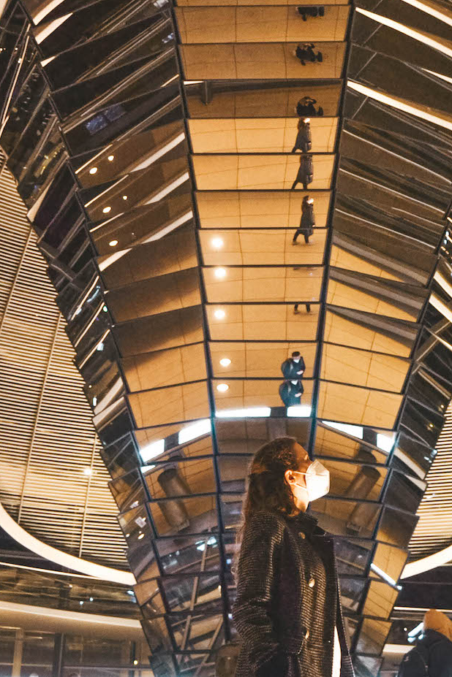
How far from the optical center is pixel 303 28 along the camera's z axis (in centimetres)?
997

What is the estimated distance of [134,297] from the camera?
12.1 metres

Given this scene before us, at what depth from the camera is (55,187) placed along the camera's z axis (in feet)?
37.6

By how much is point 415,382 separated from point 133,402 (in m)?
3.44

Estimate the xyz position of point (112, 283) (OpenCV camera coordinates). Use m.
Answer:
(-1.30, -0.64, 12.00)

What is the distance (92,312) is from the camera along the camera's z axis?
40.9 feet

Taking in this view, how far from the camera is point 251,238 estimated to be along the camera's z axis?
37.9ft

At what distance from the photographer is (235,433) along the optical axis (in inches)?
499

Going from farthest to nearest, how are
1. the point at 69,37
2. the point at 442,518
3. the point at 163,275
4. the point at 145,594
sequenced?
the point at 442,518, the point at 145,594, the point at 163,275, the point at 69,37

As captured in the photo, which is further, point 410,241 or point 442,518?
point 442,518

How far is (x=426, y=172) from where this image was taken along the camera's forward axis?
1103 cm

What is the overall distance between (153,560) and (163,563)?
0.46ft

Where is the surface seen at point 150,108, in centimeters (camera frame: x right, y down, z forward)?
(-77, -235, 1051)

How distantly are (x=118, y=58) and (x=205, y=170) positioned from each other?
1.57m

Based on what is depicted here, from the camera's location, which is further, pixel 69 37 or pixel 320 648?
pixel 69 37

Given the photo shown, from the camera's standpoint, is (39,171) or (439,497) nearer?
(39,171)

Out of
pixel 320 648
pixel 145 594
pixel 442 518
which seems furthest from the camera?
pixel 442 518

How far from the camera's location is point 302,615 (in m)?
3.47

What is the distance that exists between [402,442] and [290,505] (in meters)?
9.50

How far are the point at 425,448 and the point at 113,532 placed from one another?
636cm

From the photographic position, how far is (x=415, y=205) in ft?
36.9

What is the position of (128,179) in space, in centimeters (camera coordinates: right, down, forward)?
(-105, -171, 1112)

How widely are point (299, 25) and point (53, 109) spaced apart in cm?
265
